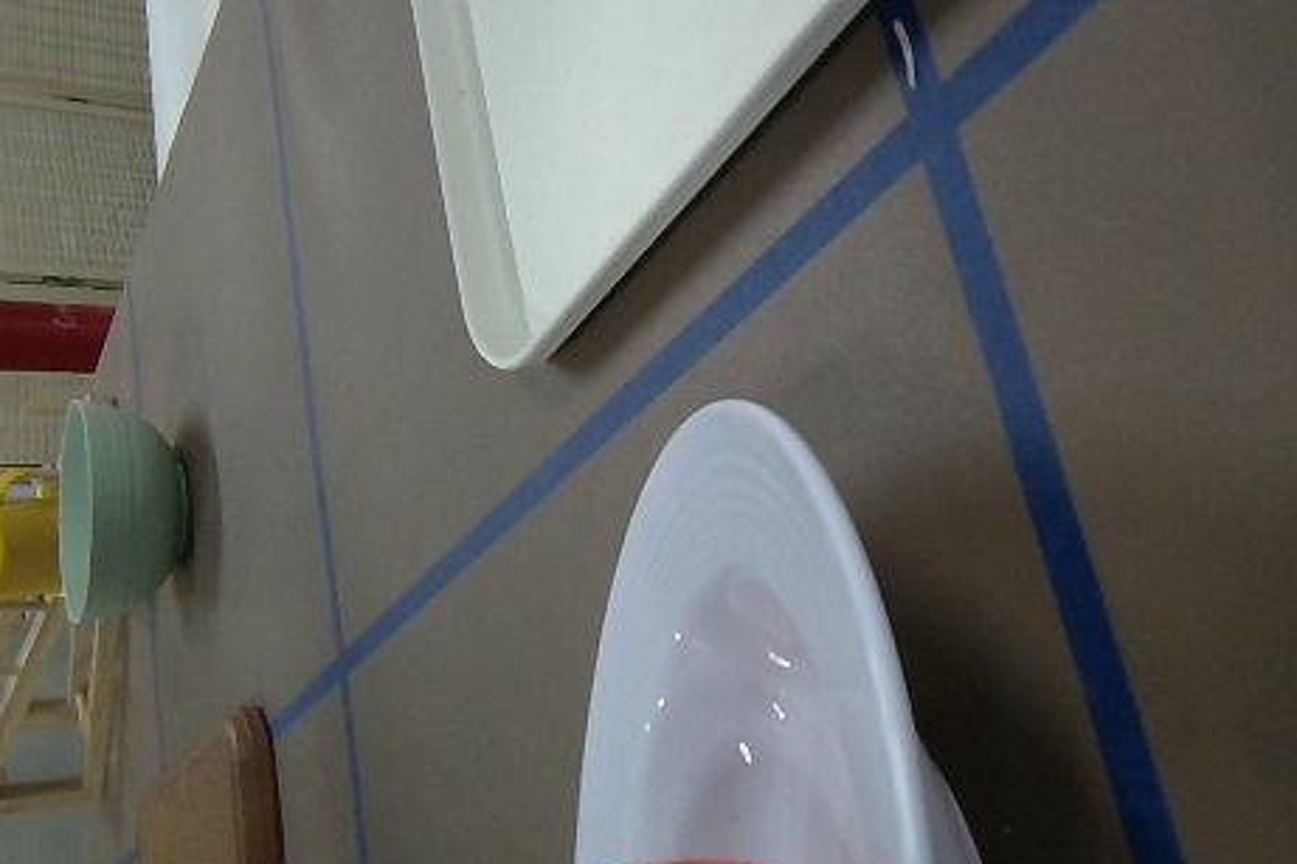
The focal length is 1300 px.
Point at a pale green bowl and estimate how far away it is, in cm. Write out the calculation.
Location: (122, 485)
Edges: (125, 412), (125, 609)
Size in pixels = 609 - 412 = 197 px
True size: about 11.6 cm
Depth = focal length * true size / size in pixels = 1300 * 11.6 / 197 = 76.5 cm
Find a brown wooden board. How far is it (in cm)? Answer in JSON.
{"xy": [209, 823], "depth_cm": 68.0}
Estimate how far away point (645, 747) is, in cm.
27.6
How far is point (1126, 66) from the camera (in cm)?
20.8
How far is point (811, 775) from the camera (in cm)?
23.3
